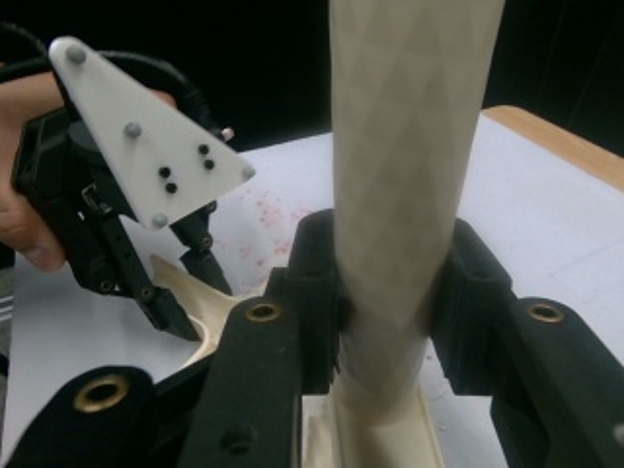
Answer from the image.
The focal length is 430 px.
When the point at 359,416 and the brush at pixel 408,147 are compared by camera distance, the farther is the point at 359,416.
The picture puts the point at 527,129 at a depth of 515 millimetres.
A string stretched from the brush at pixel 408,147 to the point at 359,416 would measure 91 millimetres.
